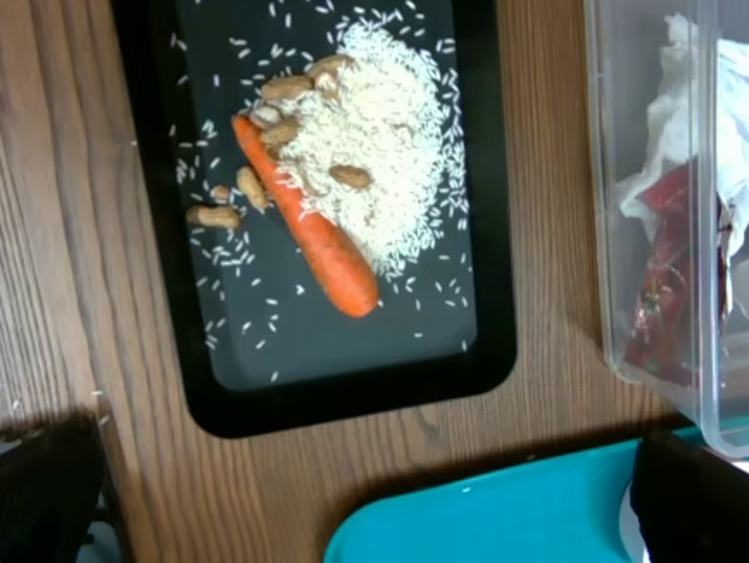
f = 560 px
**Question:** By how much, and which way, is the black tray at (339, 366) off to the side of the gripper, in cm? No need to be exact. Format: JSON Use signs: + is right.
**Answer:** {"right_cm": -2}

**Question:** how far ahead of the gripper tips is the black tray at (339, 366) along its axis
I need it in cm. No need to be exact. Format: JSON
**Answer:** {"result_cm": 21}

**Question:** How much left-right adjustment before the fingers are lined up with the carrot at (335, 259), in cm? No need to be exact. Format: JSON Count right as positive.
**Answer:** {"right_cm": -2}

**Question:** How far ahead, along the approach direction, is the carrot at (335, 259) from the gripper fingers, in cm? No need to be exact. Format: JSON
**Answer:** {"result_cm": 20}

